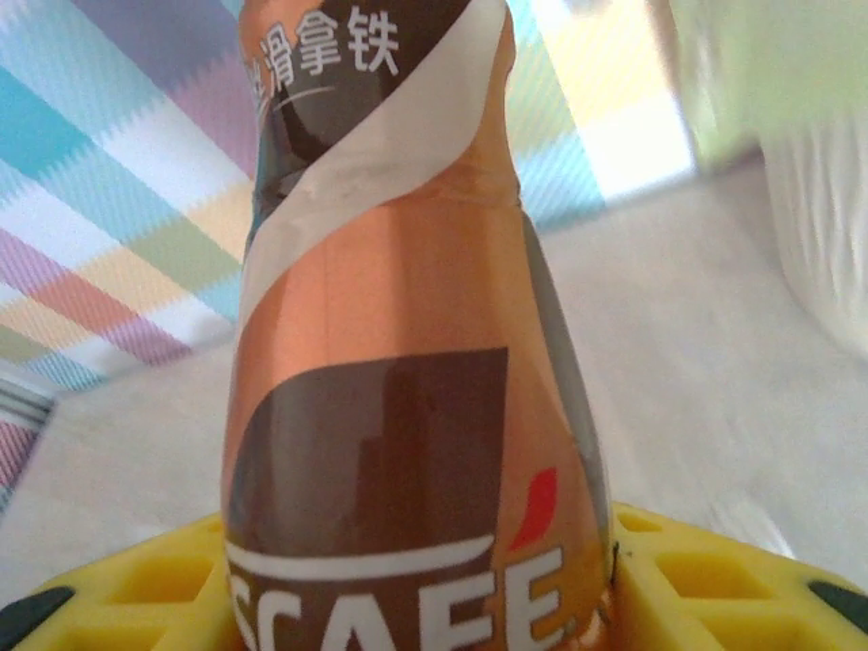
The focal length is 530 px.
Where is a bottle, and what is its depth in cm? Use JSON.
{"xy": [417, 501], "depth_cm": 5.1}
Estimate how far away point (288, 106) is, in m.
0.064
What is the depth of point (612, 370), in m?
0.379
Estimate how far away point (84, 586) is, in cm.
6.4
